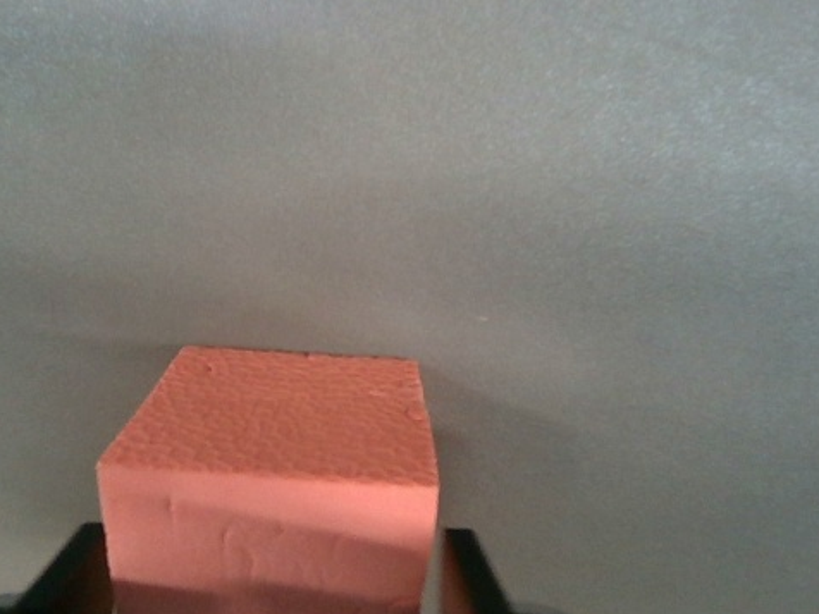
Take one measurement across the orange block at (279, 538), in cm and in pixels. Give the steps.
True span ~ 5.6 cm
Opposite edges: (107, 538), (432, 538)
Span in the image = 432 - 107 = 325 px
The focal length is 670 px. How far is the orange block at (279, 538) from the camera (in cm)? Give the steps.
Distance from the camera = focal length * true span / span in the image = 670 * 5.6 / 325 = 11.5 cm
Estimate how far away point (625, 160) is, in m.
0.14
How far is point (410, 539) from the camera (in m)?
0.11
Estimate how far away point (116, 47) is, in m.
0.14
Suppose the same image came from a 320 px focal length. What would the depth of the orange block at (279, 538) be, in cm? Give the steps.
Distance from the camera = focal length * true span / span in the image = 320 * 5.6 / 325 = 5.5 cm
